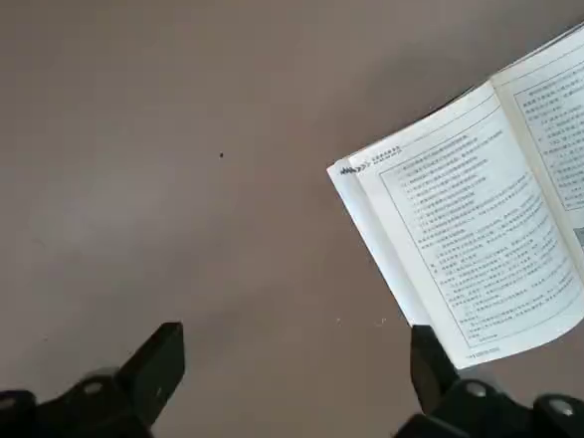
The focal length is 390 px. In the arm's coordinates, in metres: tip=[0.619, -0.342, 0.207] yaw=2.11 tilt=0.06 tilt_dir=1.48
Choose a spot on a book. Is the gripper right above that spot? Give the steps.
Book: pixel (491, 209)
Going straight down, the gripper lands at: (303, 221)
Gap right in the image ≈ 0.161 m
Gap up in the image ≈ 0.017 m
Image right, in the arm's axes = (cos(yaw), sin(yaw)) = (cos(2.11), sin(2.11)) = (-0.513, 0.858)
Image up, in the arm's axes = (-sin(yaw), cos(yaw)) = (-0.858, -0.513)
Move = gap right * image right + gap up * image up = 0.161 * (-0.513, 0.858) + 0.017 * (-0.858, -0.513) = (-0.097, 0.129) m
Target = tip + move = (0.619, -0.342) + (-0.097, 0.129) = (0.522, -0.213) m
Distance to move = sqrt((-0.097)^2 + 0.129^2) = 0.161 m
Lined up (within 0.02 m)? 0.161 >= 0.02, so no
